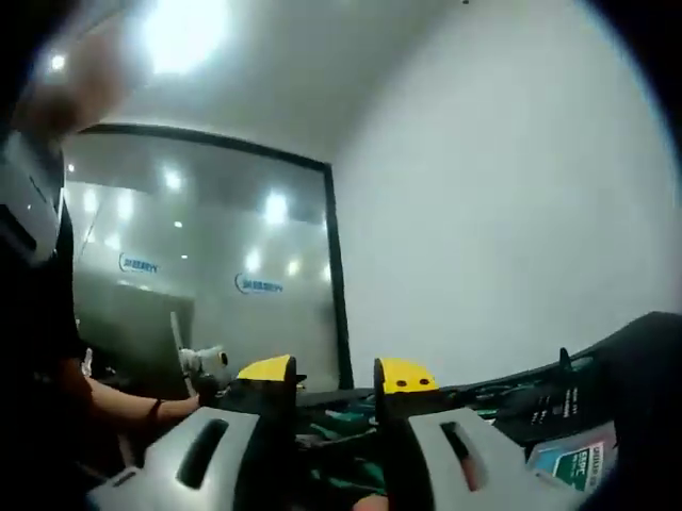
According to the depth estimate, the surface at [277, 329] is 100.9 cm from the camera.
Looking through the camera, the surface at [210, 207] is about 109.7 cm away.
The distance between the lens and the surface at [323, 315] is 116.0 cm.
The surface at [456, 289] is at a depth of 63.9 cm.
